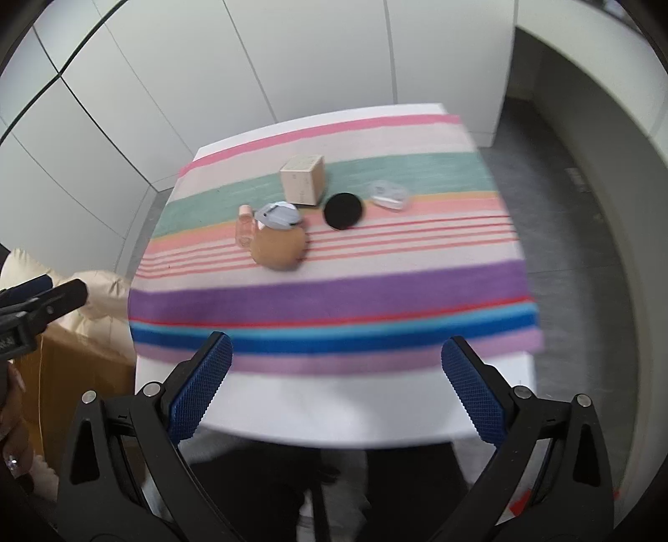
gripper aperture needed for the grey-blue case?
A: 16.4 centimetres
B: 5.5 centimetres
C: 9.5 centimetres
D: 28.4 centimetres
B
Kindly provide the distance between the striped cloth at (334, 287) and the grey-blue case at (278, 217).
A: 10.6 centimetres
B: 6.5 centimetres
A
